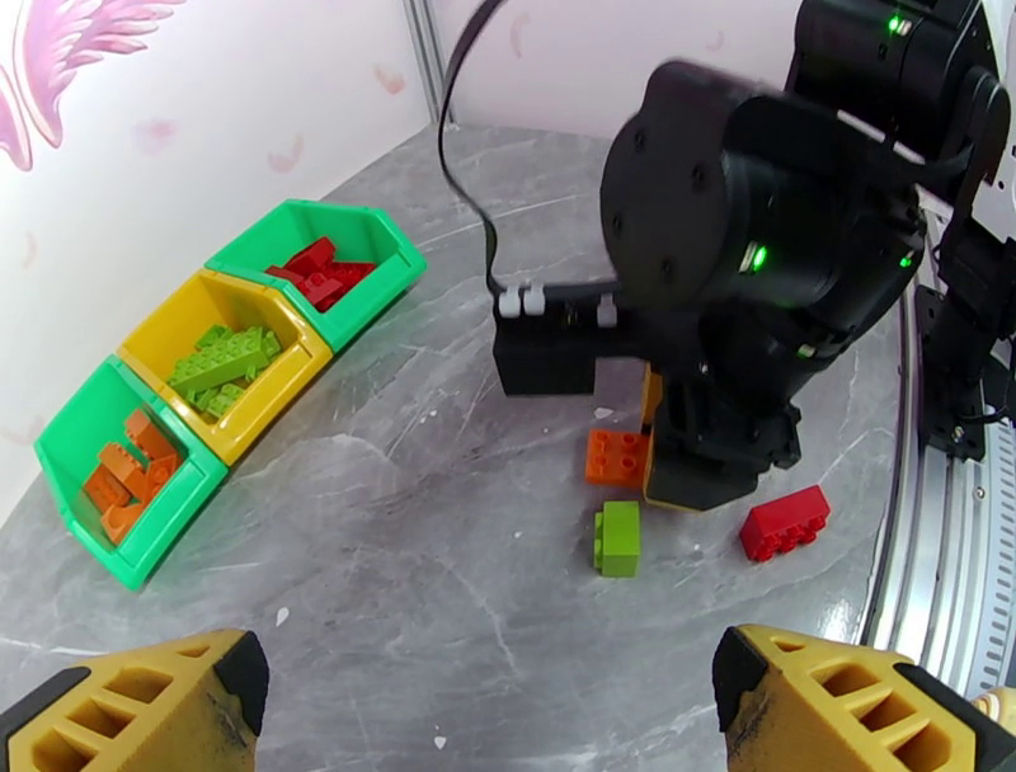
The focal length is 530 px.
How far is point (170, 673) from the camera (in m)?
0.066
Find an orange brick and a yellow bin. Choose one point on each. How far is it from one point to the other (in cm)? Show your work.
Orange brick: pixel (615, 453), depth ≈ 30.6 cm
Yellow bin: pixel (213, 299), depth ≈ 45.4 cm
Difference across the image ≈ 36.5 cm
Depth difference = 45.4 - 30.6 = 14.8 cm
Straight-line distance = sqrt(difference across the image^2 + depth difference^2) = sqrt(36.5^2 + 14.8^2) = 39.4 cm
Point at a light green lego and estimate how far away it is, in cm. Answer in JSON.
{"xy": [619, 540], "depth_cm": 26.8}
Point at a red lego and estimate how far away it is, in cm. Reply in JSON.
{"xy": [791, 521], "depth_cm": 24.8}
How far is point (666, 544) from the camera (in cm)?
28.9
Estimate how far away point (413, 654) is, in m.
0.271
